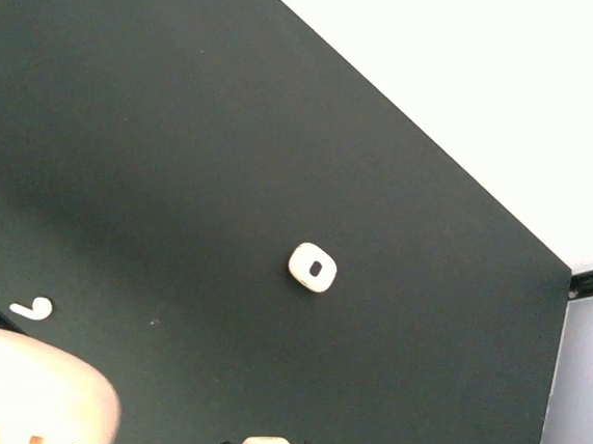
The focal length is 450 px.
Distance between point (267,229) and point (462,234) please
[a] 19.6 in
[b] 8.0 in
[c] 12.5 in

[c]

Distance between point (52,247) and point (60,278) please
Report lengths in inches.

1.2 in

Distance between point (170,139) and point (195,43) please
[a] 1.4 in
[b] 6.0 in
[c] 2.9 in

[b]

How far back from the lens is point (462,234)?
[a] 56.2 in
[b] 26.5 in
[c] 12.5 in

[b]

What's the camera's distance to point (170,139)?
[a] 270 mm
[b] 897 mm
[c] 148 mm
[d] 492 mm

[d]

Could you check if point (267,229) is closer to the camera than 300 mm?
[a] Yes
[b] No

[b]

